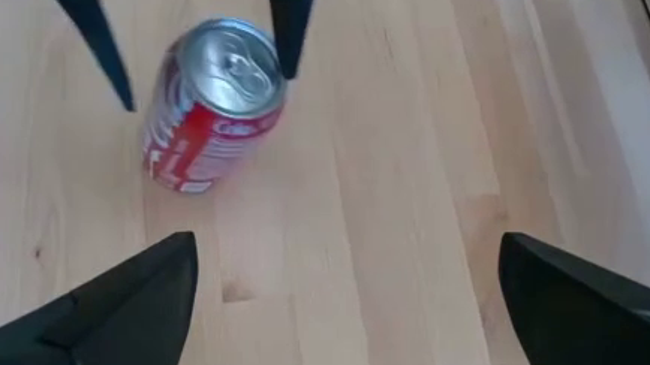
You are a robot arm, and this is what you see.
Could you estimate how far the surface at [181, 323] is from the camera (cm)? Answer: Close to 9.3 cm.
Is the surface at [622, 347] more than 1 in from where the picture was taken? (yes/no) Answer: Yes
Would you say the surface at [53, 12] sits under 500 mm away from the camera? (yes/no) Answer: Yes
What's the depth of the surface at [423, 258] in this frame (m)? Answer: About 0.371 m.
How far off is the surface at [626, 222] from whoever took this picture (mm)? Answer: I'd say 436 mm.
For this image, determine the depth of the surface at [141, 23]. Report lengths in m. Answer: Its depth is about 0.362 m.
